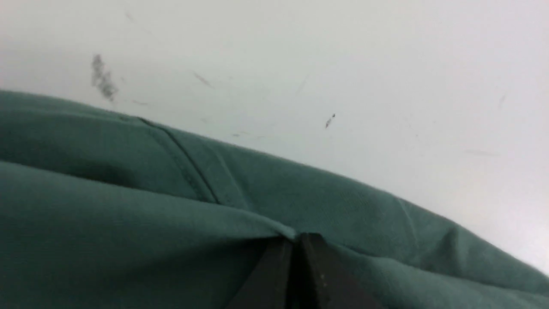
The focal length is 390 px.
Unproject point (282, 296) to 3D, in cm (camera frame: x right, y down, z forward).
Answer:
(0.0, 2.8, 8.1)

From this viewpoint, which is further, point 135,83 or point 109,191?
point 135,83

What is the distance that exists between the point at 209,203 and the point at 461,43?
0.365 feet

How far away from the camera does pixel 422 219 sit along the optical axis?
0.13 meters

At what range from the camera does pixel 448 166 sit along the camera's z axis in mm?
137

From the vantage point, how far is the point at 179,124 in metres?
0.14

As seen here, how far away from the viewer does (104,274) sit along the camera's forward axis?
4.76 inches

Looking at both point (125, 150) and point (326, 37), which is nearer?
point (125, 150)

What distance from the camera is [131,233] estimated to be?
118 mm

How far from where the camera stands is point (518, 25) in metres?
0.15

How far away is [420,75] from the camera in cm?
14.6

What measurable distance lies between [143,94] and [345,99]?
7.3 cm

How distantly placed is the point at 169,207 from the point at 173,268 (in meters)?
0.02

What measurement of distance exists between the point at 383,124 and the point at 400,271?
0.168 feet

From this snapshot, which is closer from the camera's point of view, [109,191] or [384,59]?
[109,191]

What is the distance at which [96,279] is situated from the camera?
121 mm

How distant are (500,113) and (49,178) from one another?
15.4 centimetres

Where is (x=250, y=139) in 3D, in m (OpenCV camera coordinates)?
(-0.011, -0.008, 0.138)

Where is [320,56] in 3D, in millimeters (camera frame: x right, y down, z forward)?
(14, -39, 146)

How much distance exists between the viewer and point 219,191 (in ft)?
0.42

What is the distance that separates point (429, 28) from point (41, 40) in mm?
147
